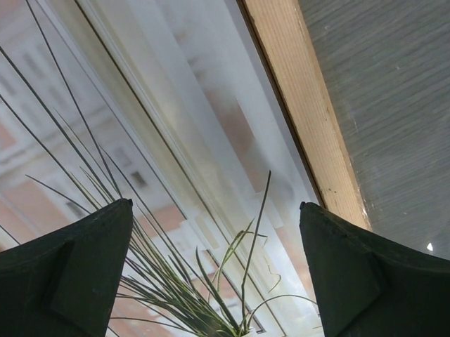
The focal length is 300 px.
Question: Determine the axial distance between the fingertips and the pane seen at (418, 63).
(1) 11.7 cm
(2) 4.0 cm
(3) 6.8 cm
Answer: 2

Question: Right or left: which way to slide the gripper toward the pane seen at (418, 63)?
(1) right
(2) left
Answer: 1

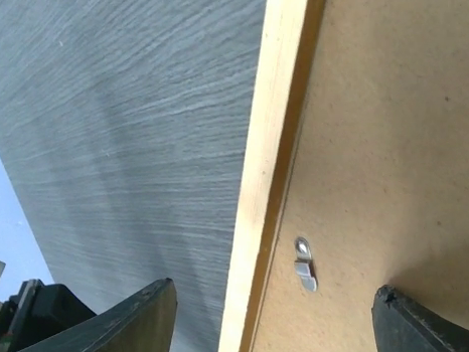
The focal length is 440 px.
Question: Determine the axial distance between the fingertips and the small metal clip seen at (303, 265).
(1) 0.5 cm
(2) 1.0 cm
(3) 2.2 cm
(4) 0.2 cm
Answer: 3

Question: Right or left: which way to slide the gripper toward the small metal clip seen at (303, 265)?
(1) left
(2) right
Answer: 2

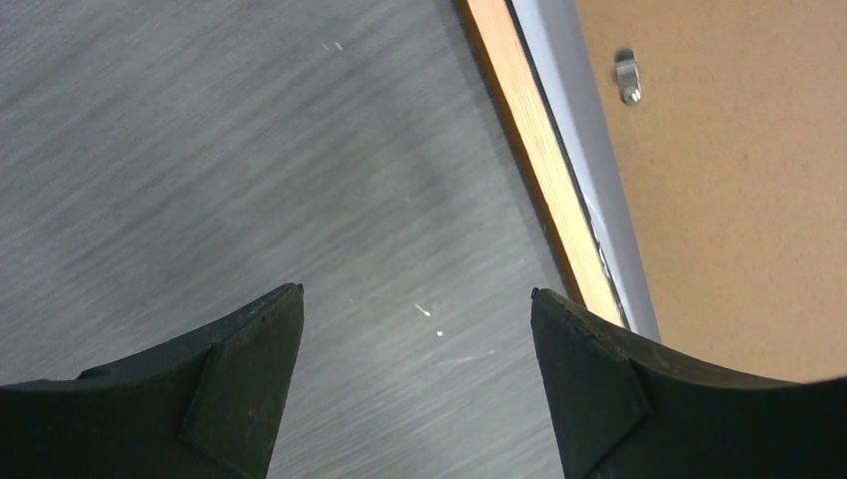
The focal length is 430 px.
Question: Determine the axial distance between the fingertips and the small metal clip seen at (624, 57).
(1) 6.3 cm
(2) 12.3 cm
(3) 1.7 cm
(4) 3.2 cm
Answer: 2

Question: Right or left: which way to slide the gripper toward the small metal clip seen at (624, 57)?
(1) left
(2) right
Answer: 2

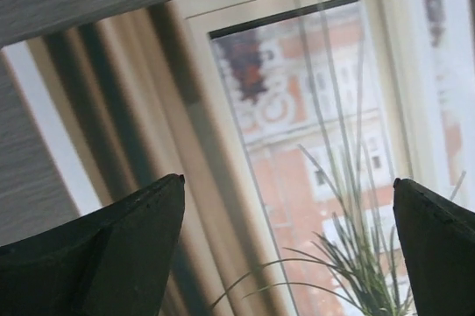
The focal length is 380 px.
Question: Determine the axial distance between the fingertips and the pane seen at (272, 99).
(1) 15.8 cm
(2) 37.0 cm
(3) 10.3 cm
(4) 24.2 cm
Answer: 3

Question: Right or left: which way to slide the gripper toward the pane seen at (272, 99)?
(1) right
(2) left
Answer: 2

